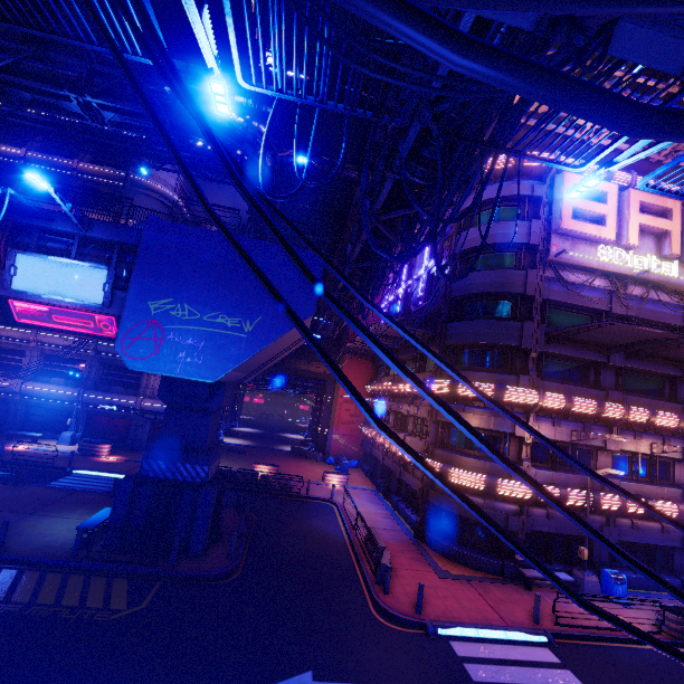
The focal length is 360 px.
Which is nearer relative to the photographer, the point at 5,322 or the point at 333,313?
the point at 5,322

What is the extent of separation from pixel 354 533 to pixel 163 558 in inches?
398

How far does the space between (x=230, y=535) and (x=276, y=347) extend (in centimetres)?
966

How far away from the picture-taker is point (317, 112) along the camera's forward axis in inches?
243

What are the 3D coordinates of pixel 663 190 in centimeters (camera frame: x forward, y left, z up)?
(681, -619, 292)

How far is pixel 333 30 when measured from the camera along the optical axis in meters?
4.80

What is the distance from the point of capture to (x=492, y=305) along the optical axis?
827 inches

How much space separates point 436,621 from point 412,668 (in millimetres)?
2641

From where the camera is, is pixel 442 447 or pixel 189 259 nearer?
pixel 189 259

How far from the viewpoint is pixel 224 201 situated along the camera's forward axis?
47.4 m

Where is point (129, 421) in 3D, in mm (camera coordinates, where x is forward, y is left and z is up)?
(32889, 19438, -7288)

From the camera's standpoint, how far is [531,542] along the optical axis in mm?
18975

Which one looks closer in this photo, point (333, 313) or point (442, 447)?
point (442, 447)

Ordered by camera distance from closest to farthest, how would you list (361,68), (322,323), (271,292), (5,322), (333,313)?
1. (271,292)
2. (361,68)
3. (5,322)
4. (333,313)
5. (322,323)

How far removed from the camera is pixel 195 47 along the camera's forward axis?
64784 millimetres

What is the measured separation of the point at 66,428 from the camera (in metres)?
32.1

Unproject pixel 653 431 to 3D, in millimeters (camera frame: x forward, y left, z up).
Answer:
(20165, -17665, -5102)

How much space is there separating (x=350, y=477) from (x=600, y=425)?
855 inches

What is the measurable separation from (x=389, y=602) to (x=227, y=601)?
20.1 feet

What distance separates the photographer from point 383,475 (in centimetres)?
3195

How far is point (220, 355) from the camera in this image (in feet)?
46.6

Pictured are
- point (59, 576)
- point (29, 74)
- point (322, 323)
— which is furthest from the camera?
point (322, 323)

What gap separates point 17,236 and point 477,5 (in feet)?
61.0
